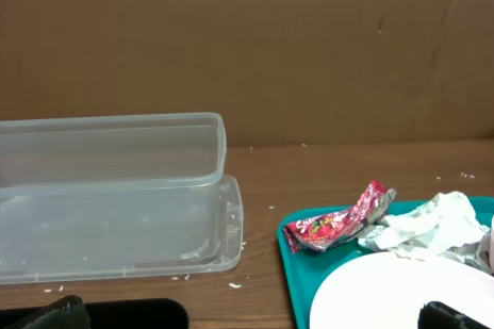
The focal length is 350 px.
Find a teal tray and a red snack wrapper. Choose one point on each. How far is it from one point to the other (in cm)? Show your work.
Teal tray: at (309, 266), depth ~ 34.6 cm
Red snack wrapper: at (315, 233), depth ~ 36.5 cm
Gap in the image plane ~ 3.2 cm
Depth gap = 36.5 - 34.6 = 1.9 cm
Total distance = sqrt(gap in the image plane**2 + depth gap**2) = sqrt(3.2**2 + 1.9**2) = 3.7 cm
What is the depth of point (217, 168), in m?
0.30
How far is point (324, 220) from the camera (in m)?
0.38
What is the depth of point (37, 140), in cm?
43.2
